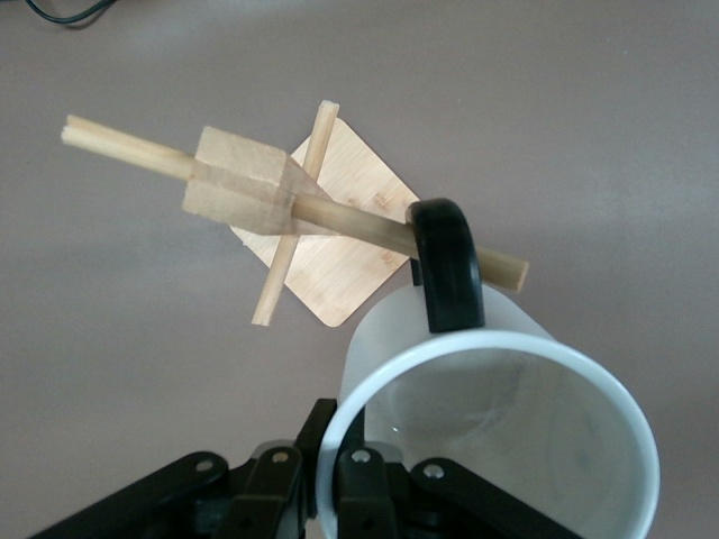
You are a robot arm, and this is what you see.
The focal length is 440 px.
> How far away from the viewer does the point at (539, 128) sit?
(a) 0.322 m
(b) 0.632 m
(c) 0.451 m
(c)
> Need the farther of the rack @ (258, 198) and the point at (231, 122) from the camera.
(a) the rack @ (258, 198)
(b) the point at (231, 122)
(b)
> How much distance separates the camera from the handle @ (446, 265)?
(a) 0.241 m
(b) 0.121 m
(c) 0.481 m
(b)
> In terms of depth, which comes first from the camera: the point at (339, 323) or the point at (476, 288)?
(a) the point at (339, 323)
(b) the point at (476, 288)
(b)
> What's the length of the vector from the rack @ (258, 198) to the point at (21, 489)?
(a) 0.556 m
(b) 0.262 m
(a)
> Where along the depth axis is the point at (153, 26), counting from the camera?
(a) 0.446 m
(b) 0.811 m
(a)
> Can you tell how far the point at (21, 489) is from the camera?
(a) 1.435 m
(b) 0.480 m
(c) 0.996 m
(d) 0.691 m
(b)
